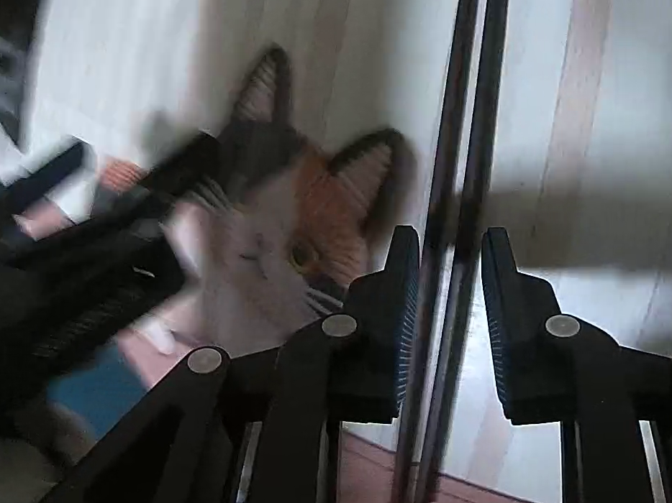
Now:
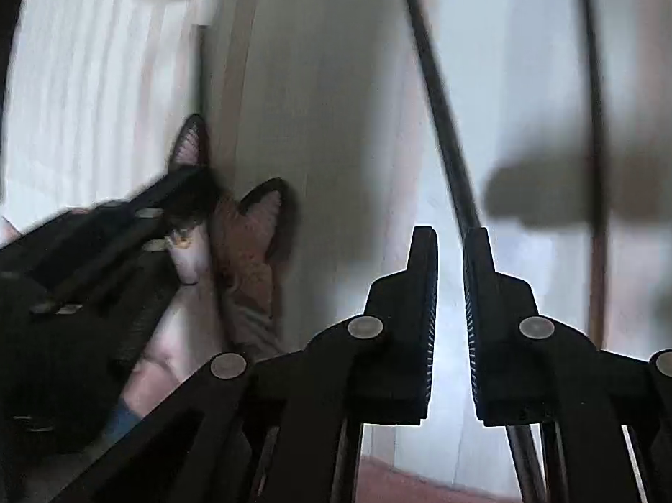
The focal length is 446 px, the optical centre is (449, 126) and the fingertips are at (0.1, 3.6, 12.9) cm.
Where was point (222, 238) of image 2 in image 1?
[299, 203]
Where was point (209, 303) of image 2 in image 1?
[272, 281]
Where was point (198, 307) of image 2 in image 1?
[255, 285]
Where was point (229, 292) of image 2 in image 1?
[301, 270]
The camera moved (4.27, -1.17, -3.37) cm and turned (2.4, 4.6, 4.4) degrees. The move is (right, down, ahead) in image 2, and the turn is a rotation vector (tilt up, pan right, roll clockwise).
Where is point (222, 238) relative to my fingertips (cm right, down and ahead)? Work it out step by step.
In image 1: (299, 203)
Lens distortion: too large to triangulate
Estimated depth ≈ 19.2 cm
Right of the camera ≈ -11.0 cm
Down from the camera ≈ 5.4 cm
Offset = (right, down, depth) − fingertips = (-11.0, 5.4, 19.2) − (0.1, 3.6, 12.9) = (-11.1, 1.8, 6.3) cm
Between the fingers? no
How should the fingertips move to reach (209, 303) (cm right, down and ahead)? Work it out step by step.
In image 1: (272, 281)
Lens distortion: too large to triangulate
Estimated depth ≈ 19.4 cm
Right of the camera ≈ -12.5 cm
Down from the camera ≈ 9.2 cm
Offset = (right, down, depth) − fingertips = (-12.5, 9.2, 19.4) − (0.1, 3.6, 12.9) = (-12.6, 5.6, 6.5) cm
Between the fingers? no
